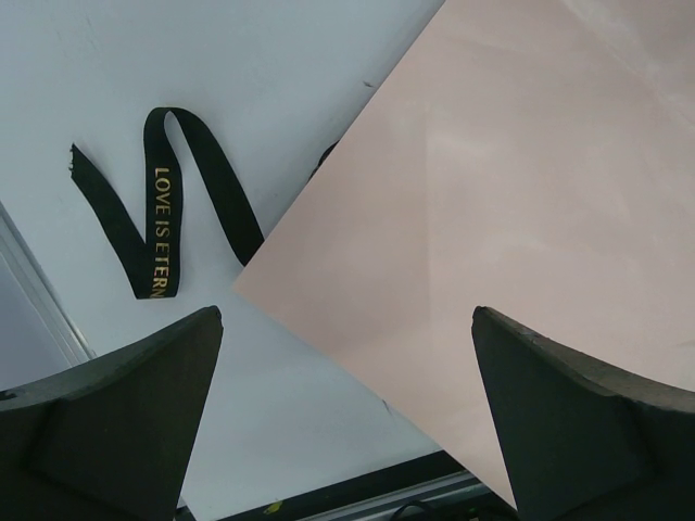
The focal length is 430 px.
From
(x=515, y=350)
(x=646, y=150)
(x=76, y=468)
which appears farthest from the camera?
(x=646, y=150)

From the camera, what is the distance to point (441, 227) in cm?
28.7

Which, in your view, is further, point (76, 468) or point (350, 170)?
point (350, 170)

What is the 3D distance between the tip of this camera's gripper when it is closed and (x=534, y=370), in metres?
0.07

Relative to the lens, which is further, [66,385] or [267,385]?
[267,385]

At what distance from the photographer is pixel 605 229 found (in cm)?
27.6

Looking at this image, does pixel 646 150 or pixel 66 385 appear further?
pixel 646 150

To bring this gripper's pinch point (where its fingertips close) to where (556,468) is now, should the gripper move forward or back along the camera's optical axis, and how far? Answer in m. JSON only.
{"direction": "back", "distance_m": 0.060}

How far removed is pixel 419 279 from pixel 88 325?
0.869 feet

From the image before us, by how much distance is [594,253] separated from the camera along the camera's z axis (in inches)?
11.05

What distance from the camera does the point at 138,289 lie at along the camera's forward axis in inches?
12.38

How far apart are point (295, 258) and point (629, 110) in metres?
0.23

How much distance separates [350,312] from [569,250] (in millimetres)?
154

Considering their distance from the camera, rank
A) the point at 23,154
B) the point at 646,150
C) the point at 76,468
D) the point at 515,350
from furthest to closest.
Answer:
1. the point at 23,154
2. the point at 646,150
3. the point at 515,350
4. the point at 76,468

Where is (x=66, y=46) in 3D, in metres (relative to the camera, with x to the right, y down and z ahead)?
(-0.195, -0.151, 0.288)

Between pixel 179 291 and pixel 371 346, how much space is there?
0.497 ft

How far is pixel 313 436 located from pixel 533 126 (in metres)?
0.28

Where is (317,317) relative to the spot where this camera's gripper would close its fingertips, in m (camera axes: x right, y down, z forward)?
(-0.023, 0.019, 0.159)

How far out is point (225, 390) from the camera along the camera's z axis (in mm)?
339

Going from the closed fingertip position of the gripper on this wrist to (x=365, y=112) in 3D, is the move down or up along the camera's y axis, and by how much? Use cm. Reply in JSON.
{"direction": "up", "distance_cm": 11.7}

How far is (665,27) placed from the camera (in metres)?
0.25

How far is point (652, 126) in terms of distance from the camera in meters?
0.26

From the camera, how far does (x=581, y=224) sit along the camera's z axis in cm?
27.7

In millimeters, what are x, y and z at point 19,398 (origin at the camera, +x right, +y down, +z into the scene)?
(-56, 22, 70)

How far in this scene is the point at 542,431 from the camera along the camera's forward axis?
96mm

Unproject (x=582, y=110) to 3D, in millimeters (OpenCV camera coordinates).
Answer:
(143, -97, 261)

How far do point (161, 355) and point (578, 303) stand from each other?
27.4 centimetres
